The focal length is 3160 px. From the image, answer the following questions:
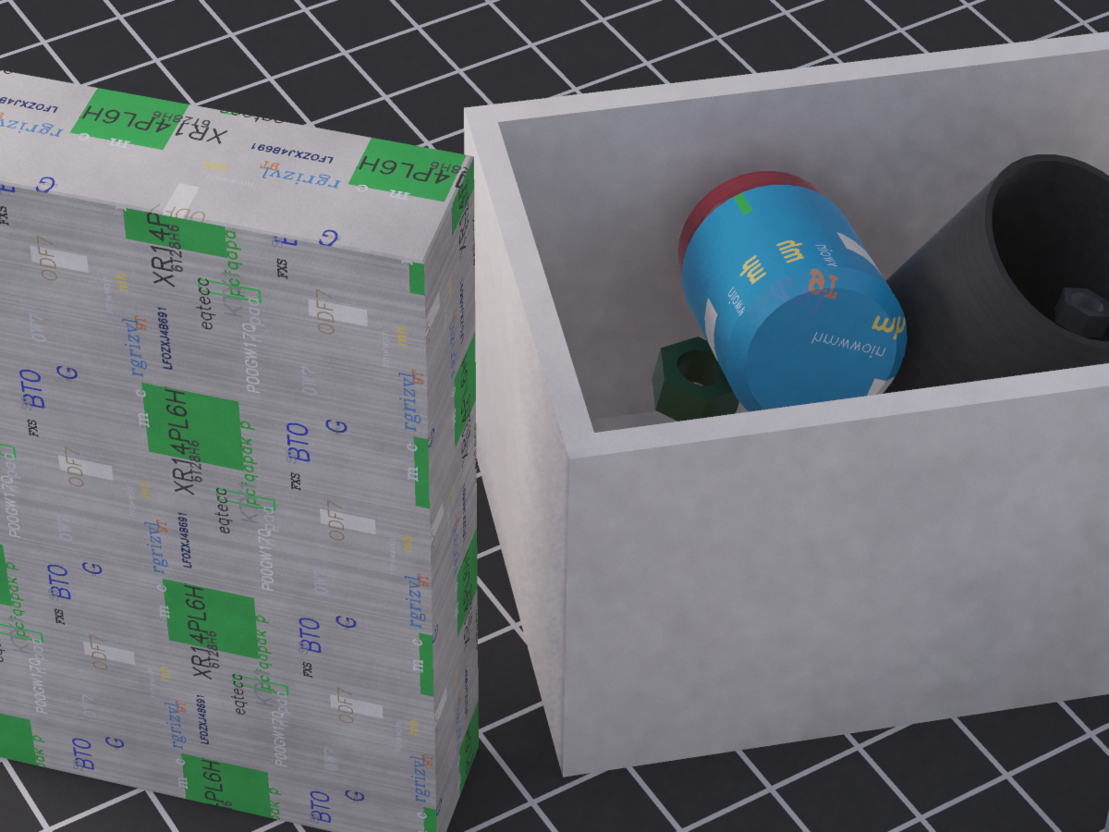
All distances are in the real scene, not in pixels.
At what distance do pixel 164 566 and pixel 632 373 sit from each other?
0.954 feet

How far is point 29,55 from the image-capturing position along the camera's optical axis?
1.53 metres

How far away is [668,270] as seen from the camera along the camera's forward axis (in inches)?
51.15

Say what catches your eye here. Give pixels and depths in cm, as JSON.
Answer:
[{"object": "jar", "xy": [788, 294], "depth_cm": 117.5}]

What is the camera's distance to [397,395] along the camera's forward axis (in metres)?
1.02

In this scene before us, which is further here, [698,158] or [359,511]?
[698,158]

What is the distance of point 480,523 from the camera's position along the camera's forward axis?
1307 mm

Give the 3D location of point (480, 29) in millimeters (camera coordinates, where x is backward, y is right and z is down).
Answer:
(-1554, -37, -190)

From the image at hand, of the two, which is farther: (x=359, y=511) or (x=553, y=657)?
(x=553, y=657)

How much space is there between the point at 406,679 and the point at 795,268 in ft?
0.70

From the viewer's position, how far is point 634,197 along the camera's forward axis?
1268mm

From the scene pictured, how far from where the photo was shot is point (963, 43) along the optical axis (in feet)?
5.09

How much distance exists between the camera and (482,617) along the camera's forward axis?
1269 millimetres

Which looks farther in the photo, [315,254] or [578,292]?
[578,292]

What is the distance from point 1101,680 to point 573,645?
0.728 ft

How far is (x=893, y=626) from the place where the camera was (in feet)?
3.90

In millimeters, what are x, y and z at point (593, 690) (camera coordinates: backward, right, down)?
(-1178, 15, 102)

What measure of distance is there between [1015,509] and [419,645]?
0.747ft
